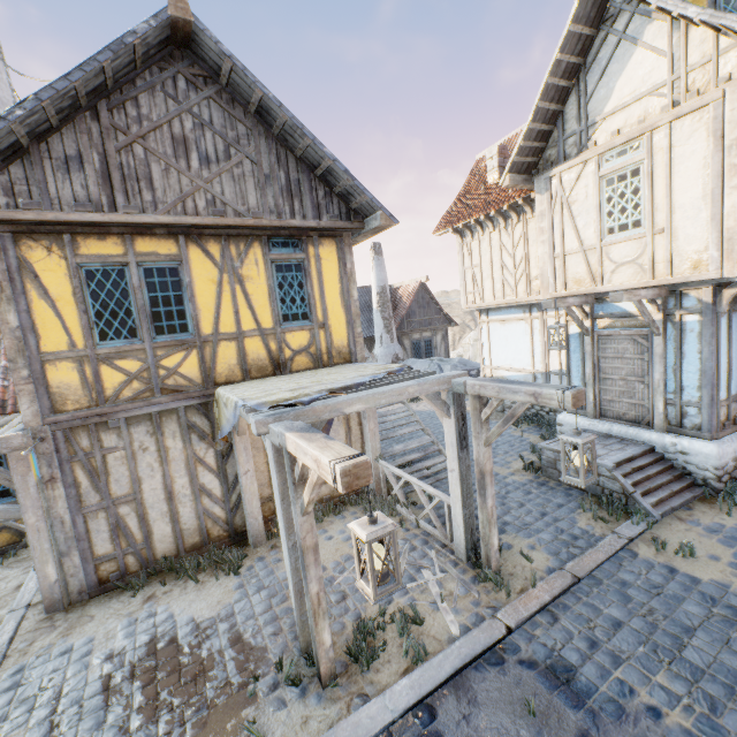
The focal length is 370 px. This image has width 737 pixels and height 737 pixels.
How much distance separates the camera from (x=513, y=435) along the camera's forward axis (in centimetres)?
1126

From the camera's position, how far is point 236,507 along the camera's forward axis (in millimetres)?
7109

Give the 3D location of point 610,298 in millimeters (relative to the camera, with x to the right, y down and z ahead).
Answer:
(4494, -1292, 6832)

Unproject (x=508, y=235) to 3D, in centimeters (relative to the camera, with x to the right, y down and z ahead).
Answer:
(443, -422, 1168)

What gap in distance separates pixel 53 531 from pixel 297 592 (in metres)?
4.43

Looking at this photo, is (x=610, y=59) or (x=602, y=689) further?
(x=610, y=59)

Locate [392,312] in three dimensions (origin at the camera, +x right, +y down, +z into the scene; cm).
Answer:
(132, -313, 2064)

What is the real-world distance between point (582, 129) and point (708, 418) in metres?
6.61

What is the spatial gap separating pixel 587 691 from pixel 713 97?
877 cm

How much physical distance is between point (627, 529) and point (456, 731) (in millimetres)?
4421

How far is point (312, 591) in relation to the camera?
396 cm

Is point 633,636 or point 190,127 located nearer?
point 633,636

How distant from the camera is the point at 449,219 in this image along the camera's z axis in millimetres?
13711

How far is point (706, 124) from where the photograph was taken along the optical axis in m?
6.21

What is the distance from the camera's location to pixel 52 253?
5547 mm

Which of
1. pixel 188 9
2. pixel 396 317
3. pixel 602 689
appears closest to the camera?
pixel 602 689

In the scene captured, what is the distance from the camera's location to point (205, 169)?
6.29m

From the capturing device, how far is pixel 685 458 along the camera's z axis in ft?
23.6

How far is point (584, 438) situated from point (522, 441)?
23.4ft

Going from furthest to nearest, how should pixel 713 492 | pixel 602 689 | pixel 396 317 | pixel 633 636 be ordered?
pixel 396 317, pixel 713 492, pixel 633 636, pixel 602 689

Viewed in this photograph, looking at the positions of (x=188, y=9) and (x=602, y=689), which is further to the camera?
(x=188, y=9)

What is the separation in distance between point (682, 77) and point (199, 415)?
1052 centimetres

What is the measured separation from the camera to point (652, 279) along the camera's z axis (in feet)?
23.8
